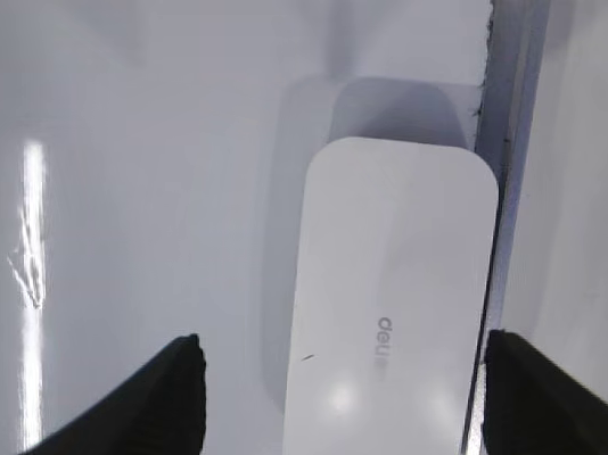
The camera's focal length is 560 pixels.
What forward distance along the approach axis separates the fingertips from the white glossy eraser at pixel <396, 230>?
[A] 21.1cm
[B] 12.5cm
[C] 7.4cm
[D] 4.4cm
C
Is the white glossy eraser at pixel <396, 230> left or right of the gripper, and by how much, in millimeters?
20mm to the right
